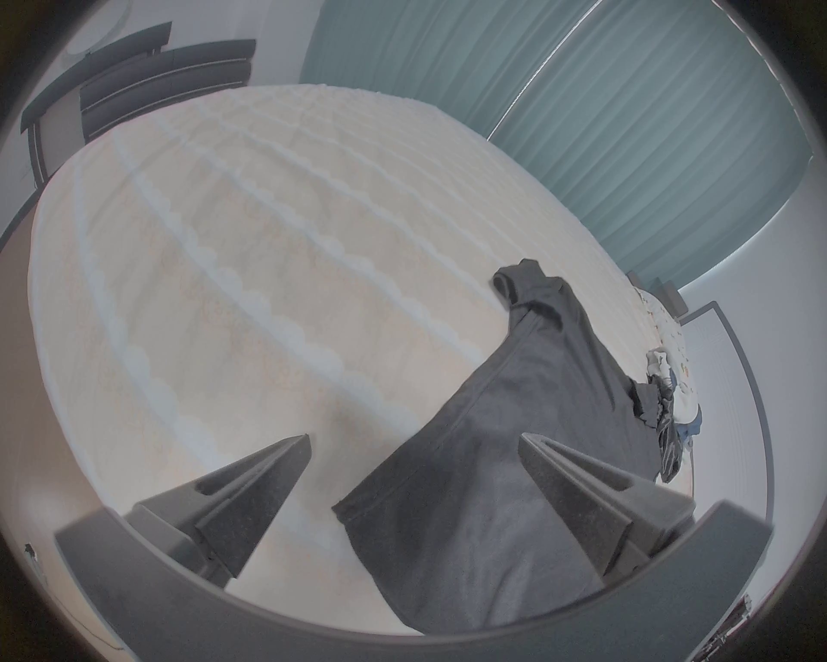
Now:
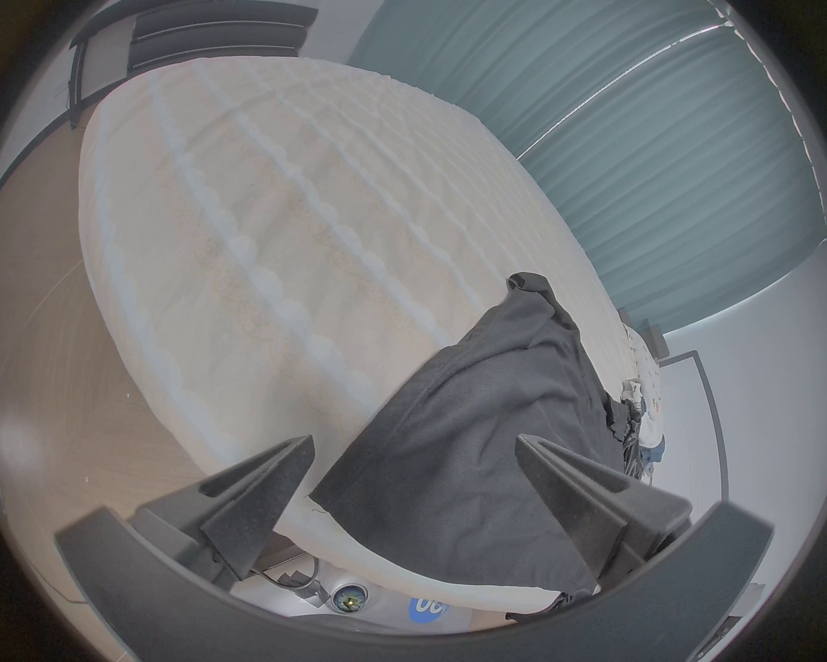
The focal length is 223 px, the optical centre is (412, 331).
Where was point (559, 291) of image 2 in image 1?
[555, 271]
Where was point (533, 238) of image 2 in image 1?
[510, 215]
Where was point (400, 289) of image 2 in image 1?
[290, 333]
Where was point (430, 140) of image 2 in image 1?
[365, 133]
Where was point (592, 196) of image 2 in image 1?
[574, 159]
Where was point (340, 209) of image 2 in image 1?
[220, 248]
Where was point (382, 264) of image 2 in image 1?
[266, 305]
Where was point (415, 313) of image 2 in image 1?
[312, 361]
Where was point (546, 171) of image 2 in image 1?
[521, 144]
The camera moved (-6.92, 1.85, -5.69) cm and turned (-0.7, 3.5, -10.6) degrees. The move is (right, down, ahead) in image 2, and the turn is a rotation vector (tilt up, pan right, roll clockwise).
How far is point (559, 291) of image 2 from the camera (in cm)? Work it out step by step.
Same point in image 1: (555, 271)
Lens distortion: too large to triangulate
Estimated depth ~ 41.1 cm
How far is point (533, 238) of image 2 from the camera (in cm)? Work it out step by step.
Same point in image 1: (510, 215)
Lens distortion: too large to triangulate
Estimated depth ~ 43.6 cm
